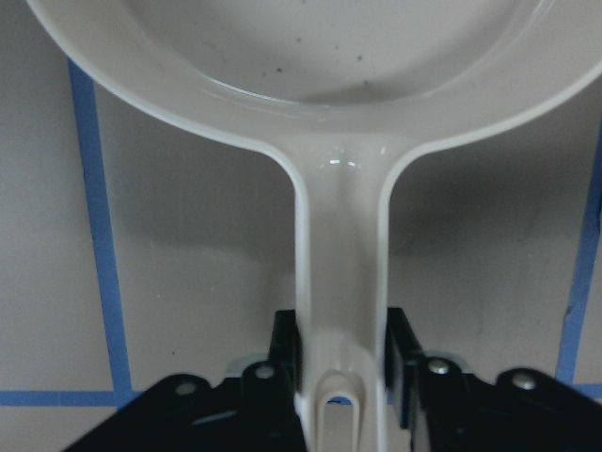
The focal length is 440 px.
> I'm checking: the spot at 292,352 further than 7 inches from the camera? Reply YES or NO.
NO
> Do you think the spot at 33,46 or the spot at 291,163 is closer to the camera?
the spot at 291,163
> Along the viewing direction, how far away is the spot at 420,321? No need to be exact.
around 9 inches
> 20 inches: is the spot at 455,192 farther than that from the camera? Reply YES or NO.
NO
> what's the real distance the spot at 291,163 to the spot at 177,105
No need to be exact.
around 2 inches
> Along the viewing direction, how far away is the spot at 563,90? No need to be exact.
around 6 inches
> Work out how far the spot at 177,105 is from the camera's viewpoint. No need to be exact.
around 6 inches
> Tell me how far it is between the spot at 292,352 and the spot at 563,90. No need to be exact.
around 5 inches
